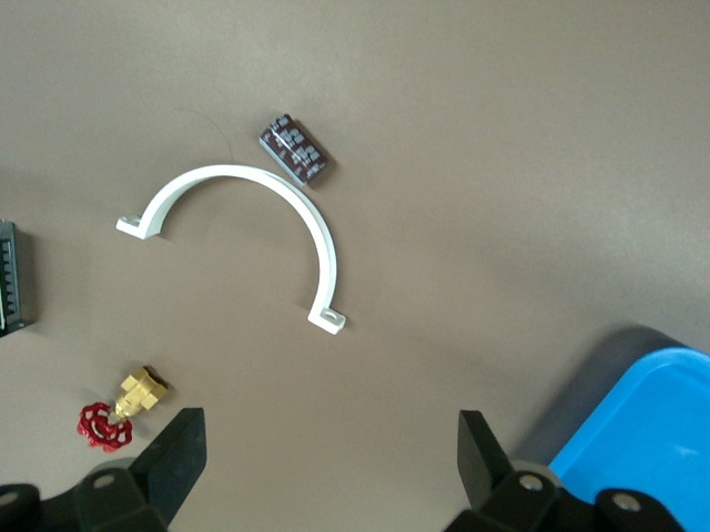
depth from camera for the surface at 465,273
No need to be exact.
Approximately 34 centimetres
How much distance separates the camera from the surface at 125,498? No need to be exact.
Approximately 10 centimetres
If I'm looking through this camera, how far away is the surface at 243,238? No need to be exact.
Approximately 36 centimetres
